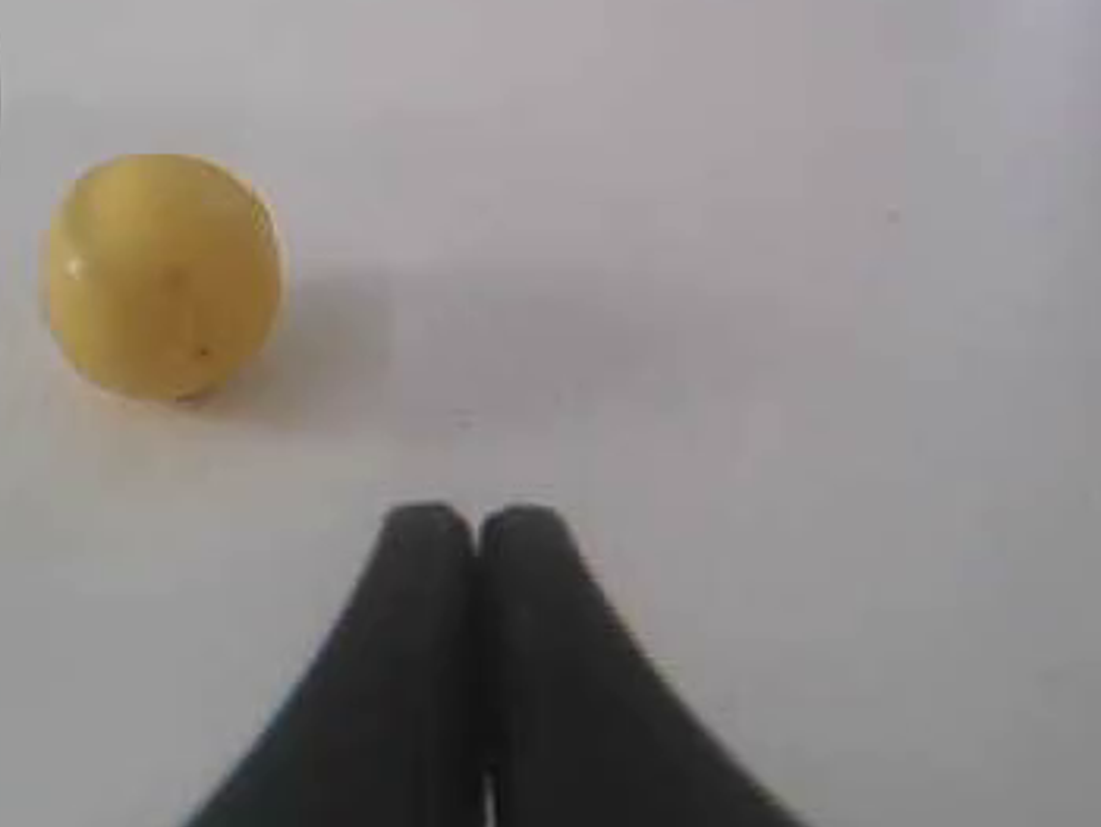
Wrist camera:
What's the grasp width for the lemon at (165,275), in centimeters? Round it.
About 6 centimeters.
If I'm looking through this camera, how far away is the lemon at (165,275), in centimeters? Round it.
About 34 centimeters.
